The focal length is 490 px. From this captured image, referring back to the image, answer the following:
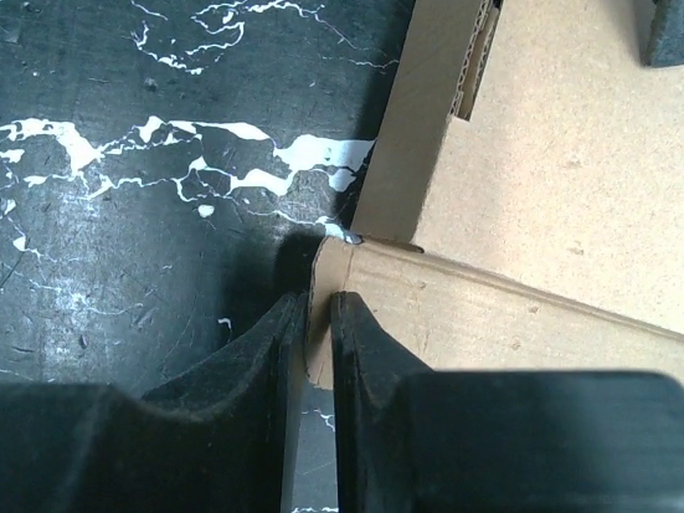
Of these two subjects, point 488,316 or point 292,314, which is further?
point 488,316

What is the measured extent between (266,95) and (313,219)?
4.1 cm

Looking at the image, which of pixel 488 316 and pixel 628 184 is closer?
pixel 628 184

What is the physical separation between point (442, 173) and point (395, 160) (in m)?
0.028

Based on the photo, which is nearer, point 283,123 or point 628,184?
point 628,184

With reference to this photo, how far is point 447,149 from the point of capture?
4.30 inches

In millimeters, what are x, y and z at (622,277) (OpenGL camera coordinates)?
(72, -5, -124)

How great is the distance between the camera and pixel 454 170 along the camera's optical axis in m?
0.111

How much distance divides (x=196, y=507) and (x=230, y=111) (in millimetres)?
122

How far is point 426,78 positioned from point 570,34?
3.5 centimetres

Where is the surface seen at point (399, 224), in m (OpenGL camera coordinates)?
(0.014, 0.008, -0.121)

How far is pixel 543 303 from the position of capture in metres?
0.159

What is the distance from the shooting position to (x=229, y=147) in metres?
0.147

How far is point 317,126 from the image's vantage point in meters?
0.153

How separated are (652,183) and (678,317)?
37 millimetres

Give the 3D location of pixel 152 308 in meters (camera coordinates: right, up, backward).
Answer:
(-0.057, -0.016, -0.147)

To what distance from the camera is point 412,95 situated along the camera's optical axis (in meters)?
0.134

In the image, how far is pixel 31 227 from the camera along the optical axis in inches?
5.38

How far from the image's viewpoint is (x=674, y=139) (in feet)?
0.405

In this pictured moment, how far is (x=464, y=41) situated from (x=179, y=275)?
102 mm

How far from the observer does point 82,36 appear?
0.441 feet
